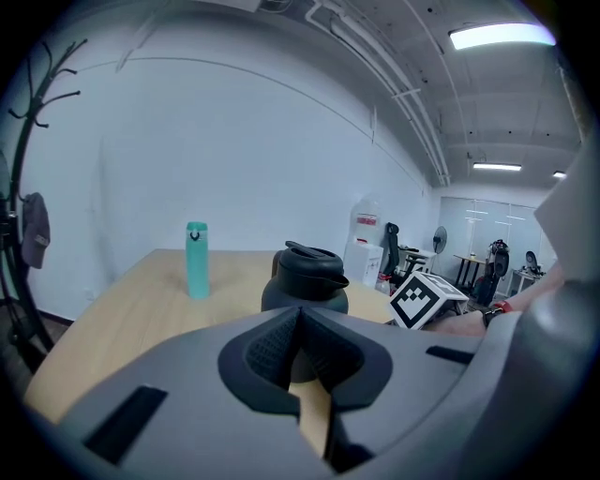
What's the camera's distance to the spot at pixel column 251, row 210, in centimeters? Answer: 99.4cm
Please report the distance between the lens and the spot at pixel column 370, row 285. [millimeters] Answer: 1455mm
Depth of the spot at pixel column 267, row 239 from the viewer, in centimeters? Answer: 108.7cm
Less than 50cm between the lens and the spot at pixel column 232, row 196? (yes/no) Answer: no
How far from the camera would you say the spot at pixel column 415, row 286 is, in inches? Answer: 6.2in
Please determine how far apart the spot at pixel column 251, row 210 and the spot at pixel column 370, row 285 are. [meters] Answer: 1.429m
